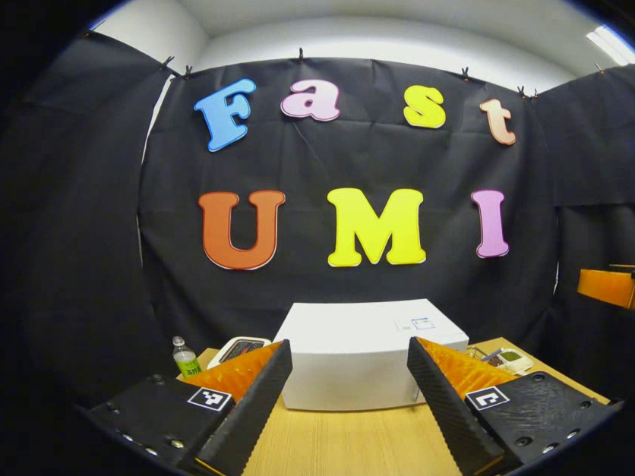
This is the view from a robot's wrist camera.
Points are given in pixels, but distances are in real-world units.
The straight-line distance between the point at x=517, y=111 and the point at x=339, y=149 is 0.921 m.
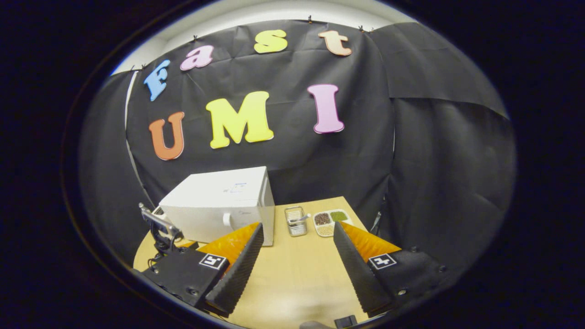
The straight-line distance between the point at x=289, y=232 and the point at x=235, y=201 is 0.292 m.
